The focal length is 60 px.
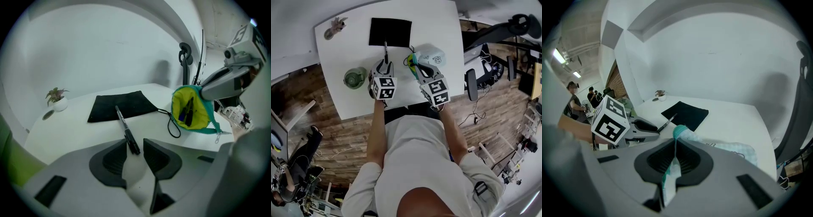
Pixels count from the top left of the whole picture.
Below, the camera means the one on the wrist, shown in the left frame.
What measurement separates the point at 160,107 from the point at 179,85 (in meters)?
1.275

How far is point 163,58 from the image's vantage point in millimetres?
548

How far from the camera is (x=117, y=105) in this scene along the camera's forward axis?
204 mm

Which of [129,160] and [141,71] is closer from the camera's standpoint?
[129,160]

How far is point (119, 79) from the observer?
415 millimetres

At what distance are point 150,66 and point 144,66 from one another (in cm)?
7.8

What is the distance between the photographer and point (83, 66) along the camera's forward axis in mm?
251

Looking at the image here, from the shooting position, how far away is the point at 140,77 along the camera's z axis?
0.509 metres

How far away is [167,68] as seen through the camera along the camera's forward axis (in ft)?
2.146

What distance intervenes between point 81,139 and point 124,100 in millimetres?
176

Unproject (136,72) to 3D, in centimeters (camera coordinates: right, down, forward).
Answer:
(1.3, -27.7, 46.5)

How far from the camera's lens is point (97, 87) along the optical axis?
13.87 inches

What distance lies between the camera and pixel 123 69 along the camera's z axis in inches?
15.63

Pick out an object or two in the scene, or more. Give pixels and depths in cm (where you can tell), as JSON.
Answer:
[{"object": "teal pencil pouch", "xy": [199, 114]}, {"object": "black pen", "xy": [125, 126], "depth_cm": 13.2}, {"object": "black mat", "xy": [120, 106], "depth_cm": 20.2}]

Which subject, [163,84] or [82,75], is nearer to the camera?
[82,75]

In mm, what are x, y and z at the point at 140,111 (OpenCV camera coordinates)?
(16, 10, 187)

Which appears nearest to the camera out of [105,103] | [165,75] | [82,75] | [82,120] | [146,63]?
[82,120]

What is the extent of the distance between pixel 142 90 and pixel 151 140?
297 millimetres
